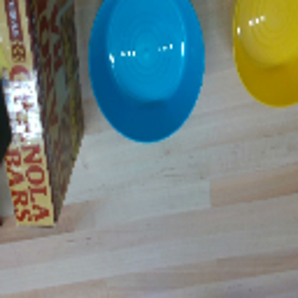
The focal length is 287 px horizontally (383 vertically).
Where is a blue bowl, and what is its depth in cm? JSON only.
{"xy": [145, 64], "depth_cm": 33.5}
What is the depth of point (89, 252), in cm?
43.8
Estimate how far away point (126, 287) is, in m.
0.47
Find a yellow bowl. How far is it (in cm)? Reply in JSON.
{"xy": [271, 47], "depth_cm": 32.9}
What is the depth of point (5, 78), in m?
0.21
